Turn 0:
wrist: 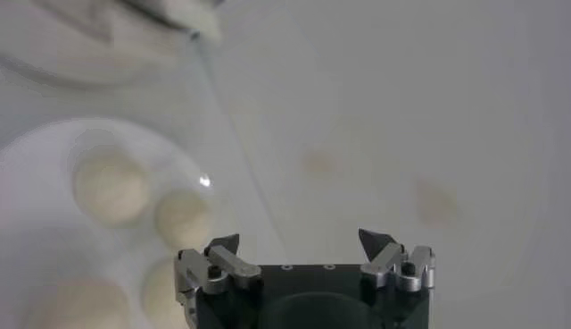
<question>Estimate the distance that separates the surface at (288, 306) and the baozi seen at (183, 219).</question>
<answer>13.1 in</answer>
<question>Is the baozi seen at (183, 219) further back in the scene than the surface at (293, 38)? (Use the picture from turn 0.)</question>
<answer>no</answer>
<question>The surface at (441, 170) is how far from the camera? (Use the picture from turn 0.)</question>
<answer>20.7 in</answer>
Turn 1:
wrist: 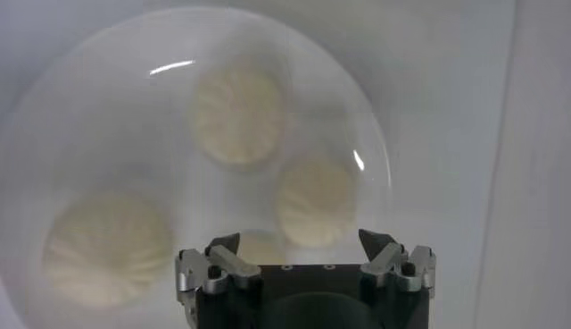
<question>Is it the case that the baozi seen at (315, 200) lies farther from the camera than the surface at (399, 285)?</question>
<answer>yes</answer>
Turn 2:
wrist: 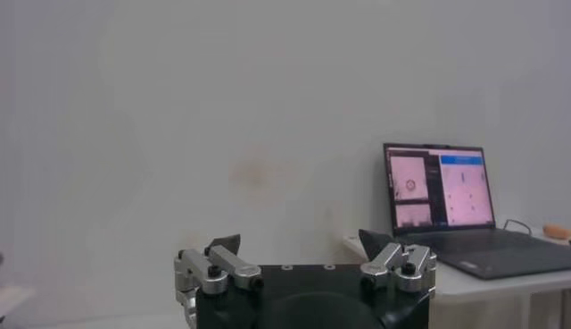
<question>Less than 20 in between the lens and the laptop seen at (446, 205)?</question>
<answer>no</answer>
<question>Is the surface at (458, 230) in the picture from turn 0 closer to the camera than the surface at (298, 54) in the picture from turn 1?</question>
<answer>no</answer>
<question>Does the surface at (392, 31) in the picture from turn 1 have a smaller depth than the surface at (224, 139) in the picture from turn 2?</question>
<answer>yes</answer>
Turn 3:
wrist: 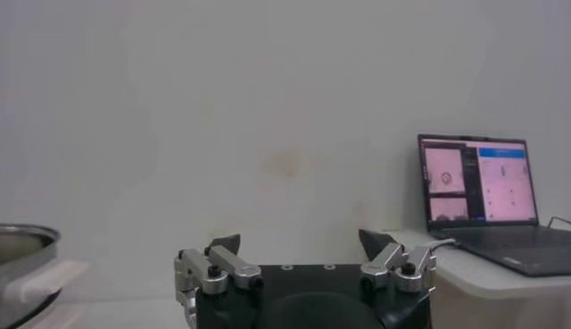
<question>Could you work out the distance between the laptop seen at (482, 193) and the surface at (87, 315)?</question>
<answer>37.5 in</answer>
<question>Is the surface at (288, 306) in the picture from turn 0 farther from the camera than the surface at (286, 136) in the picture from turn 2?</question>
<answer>no</answer>
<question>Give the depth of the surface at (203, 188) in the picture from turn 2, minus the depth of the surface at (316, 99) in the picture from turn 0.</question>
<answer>4.3 in</answer>
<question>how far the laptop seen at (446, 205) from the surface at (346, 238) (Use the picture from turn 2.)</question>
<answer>11.2 in</answer>
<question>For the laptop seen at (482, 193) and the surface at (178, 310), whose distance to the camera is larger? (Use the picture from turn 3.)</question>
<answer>the laptop seen at (482, 193)</answer>
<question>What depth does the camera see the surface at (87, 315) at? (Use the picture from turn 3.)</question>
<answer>23.4 in</answer>
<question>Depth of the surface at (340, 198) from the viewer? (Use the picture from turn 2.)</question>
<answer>30.8 in</answer>
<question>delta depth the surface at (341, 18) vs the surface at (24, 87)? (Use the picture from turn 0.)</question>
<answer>9.3 in</answer>
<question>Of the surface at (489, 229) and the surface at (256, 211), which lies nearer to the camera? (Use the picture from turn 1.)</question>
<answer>the surface at (256, 211)</answer>
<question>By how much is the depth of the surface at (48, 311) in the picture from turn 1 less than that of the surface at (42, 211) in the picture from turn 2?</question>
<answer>16.0 in</answer>
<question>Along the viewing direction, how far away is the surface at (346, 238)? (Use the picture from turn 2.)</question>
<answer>30.3 in</answer>
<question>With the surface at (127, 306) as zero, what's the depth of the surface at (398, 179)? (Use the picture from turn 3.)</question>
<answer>6.0 in</answer>
